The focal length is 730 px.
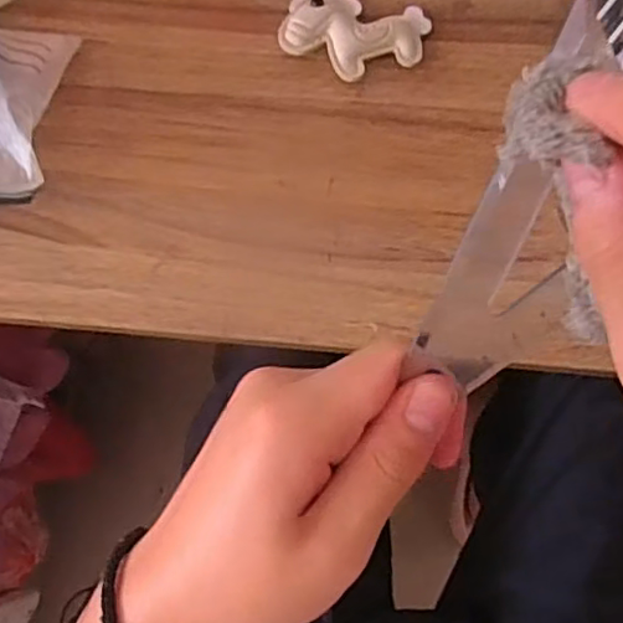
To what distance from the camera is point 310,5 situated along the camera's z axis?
0.394 metres

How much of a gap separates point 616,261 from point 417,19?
25.2cm

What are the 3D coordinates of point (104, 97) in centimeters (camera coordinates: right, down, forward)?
(-10.8, -10.7, 39.7)

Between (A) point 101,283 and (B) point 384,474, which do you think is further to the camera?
(A) point 101,283

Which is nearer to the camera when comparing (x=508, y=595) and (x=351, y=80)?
(x=351, y=80)

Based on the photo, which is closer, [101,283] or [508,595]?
[101,283]

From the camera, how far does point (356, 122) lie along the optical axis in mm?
385

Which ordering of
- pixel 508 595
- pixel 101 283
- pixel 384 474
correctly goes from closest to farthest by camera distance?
pixel 384 474
pixel 101 283
pixel 508 595

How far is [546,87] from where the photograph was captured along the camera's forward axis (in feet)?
0.603

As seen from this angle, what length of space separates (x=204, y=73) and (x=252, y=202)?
0.243ft

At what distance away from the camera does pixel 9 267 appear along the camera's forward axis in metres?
0.373

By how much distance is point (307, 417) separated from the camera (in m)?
0.205

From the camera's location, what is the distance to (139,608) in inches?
8.76

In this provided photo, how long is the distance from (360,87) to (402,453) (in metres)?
0.233

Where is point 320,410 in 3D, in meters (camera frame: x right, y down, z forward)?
(0.002, 0.029, 0.206)

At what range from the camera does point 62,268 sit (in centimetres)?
37.2

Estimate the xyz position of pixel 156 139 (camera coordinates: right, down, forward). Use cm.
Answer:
(-8.0, -8.5, 39.2)

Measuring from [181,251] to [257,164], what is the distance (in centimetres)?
5.8

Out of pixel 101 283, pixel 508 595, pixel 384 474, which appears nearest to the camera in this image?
pixel 384 474

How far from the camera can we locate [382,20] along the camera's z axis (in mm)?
392

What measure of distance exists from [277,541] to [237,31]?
0.949ft

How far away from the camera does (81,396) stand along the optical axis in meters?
1.108

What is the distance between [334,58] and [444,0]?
2.70 inches
